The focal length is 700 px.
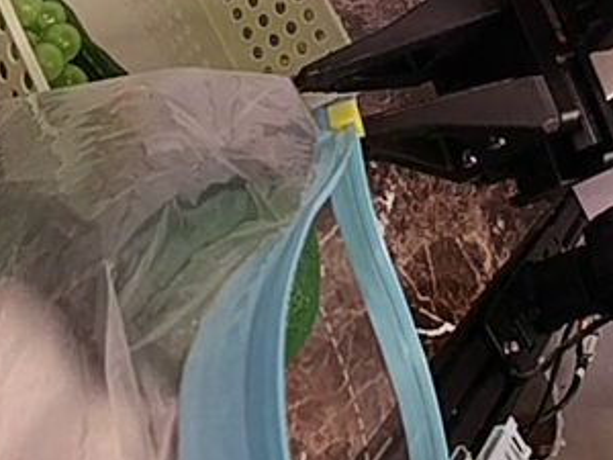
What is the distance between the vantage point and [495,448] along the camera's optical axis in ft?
1.64

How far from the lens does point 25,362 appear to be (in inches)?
5.38

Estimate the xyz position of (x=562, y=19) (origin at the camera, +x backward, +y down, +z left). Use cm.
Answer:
(-23.8, -7.9, -9.2)

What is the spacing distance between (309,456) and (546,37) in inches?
10.15

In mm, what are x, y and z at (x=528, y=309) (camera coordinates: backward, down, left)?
(-579, 68, -190)

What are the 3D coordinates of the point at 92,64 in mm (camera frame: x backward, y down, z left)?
(-333, -82, 107)

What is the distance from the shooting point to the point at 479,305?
0.55 meters

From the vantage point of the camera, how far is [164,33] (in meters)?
0.42

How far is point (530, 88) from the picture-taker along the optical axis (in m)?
0.23

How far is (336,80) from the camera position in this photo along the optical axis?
0.24m

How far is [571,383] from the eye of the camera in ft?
1.99

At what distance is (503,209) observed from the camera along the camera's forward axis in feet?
2.09

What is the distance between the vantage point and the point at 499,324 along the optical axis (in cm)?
55.0
